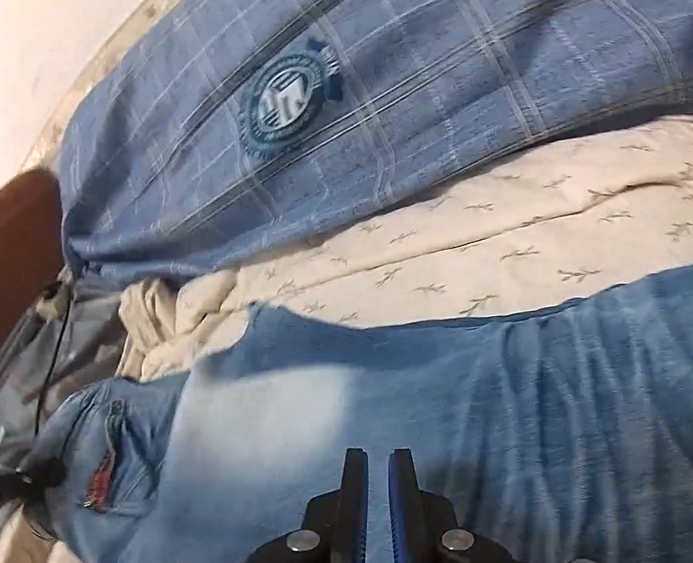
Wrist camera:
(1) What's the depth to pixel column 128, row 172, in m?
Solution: It's 0.606 meters away.
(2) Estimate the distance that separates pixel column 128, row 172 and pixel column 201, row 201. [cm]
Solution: About 21.8 centimeters apart.
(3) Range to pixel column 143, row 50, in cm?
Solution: The depth is 52.0 centimeters.
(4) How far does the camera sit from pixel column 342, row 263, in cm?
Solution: It's about 39.4 centimeters away.
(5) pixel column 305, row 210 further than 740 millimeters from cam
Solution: no
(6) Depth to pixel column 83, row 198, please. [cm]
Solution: 60.6 centimeters from the camera.
